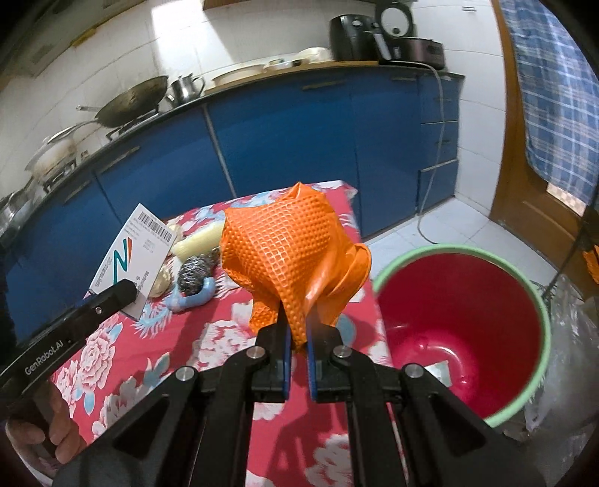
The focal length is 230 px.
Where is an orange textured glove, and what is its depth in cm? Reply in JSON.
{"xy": [290, 251], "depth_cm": 10.3}
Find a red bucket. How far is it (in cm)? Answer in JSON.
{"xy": [460, 311], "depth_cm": 31.5}
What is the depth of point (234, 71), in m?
0.624
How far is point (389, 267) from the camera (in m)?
0.277
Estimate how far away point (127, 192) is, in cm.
53.5
